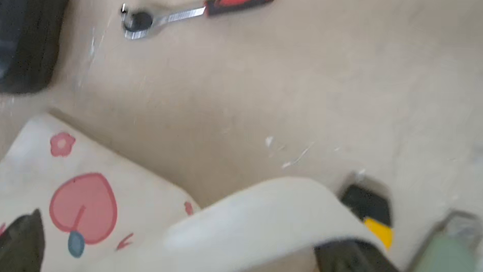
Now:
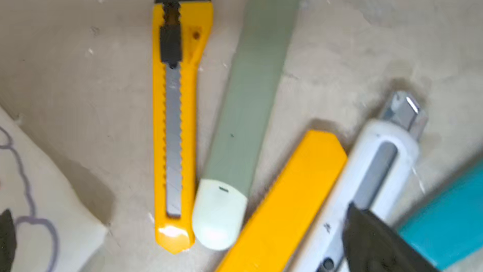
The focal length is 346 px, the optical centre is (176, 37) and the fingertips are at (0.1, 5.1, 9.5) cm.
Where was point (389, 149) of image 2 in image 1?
out of view
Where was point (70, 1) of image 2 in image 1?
[256, 152]
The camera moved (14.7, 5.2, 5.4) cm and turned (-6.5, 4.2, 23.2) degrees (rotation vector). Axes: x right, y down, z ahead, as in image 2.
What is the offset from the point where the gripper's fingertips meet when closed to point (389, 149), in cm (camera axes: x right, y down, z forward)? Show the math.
In image 1: out of view, so can't triangulate
Depth by eye: about 18.1 cm
Right of the camera: about 11.2 cm
Down from the camera: about 5.5 cm
Offset = (right, down, depth) - fingertips = (11.2, 5.5, 18.1) - (0.1, 5.1, 9.5) = (11.1, 0.4, 8.6) cm
Between the fingers? no
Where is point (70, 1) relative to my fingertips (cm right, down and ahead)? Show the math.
In image 1: (256, 152)
Lens distortion: small
Corrected for the turn = (256, 152) rotated by (6.5, -4.2, -23.2) degrees = (258, 76)
Parallax in x = 258 - 70 = 188 px
Pixels from centre = 258 - 176 = 82 px
Depth = (focal length * move right - pixels from centre * move ahead) / parallax = (346 * 14.7 - 82 * 5.4) / 188 = (5086.2 - 442.8) / 188 = 4643.4 / 188 = 24.7 cm
Right of the camera: about -7.6 cm
Down from the camera: about -2.4 cm
Offset = (right, down, depth) - fingertips = (-7.6, -2.4, 24.7) - (0.1, 5.1, 9.5) = (-7.7, -7.5, 15.2) cm
Between the fingers? no
